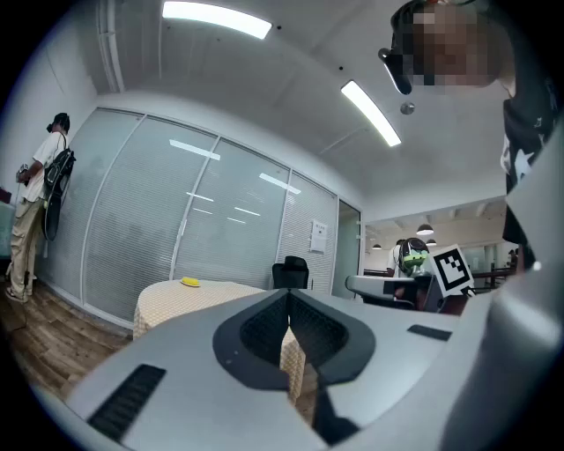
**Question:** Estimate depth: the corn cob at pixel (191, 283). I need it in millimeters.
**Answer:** It's about 818 mm away.

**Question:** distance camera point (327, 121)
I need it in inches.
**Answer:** Looks like 82.0 in.

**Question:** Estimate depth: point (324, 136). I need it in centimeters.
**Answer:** About 241.4 cm.

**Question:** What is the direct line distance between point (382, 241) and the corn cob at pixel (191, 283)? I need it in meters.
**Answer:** About 4.072 m.

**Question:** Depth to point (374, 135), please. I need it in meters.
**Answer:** I'd say 2.041 m.

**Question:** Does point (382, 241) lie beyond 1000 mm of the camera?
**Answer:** Yes

